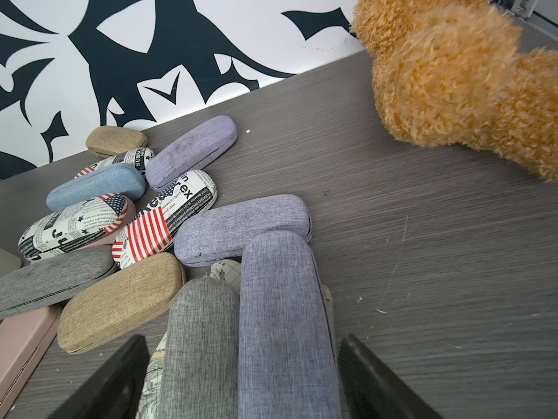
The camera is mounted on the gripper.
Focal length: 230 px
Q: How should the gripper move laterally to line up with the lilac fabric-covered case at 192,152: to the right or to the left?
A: left
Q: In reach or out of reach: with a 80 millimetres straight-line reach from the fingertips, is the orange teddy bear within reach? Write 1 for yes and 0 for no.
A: 0
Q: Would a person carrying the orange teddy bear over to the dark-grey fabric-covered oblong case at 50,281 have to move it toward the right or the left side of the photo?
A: left
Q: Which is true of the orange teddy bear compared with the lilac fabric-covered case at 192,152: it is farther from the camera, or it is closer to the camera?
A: closer
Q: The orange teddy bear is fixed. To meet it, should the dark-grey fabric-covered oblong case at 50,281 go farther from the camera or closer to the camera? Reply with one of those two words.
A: closer
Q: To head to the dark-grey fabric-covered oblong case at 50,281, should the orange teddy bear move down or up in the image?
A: down
